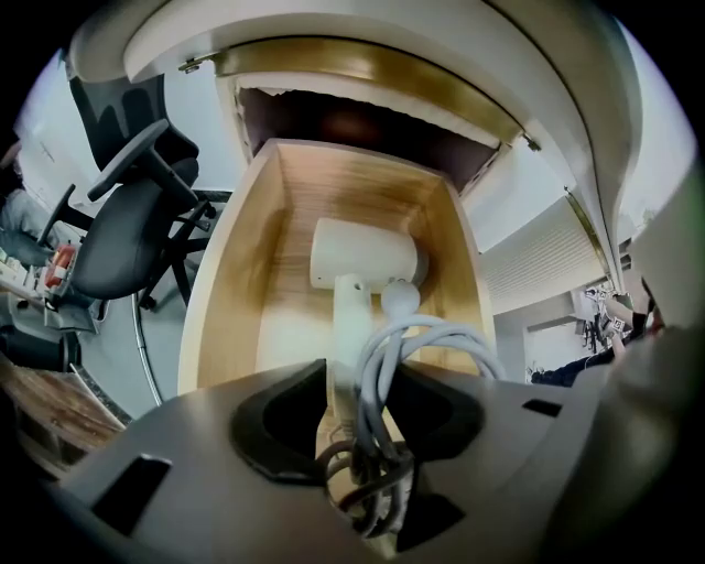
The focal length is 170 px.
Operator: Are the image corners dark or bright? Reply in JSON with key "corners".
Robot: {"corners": "dark"}
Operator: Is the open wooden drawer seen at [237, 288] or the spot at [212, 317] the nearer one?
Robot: The spot at [212, 317].
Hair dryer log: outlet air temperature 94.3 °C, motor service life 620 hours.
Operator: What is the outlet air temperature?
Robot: 94.3 °C
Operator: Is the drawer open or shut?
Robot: Open
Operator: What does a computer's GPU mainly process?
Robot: Graphics and parallel computations
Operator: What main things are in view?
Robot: Hair dryer, cord, wooden drawer, black office chair, gripper
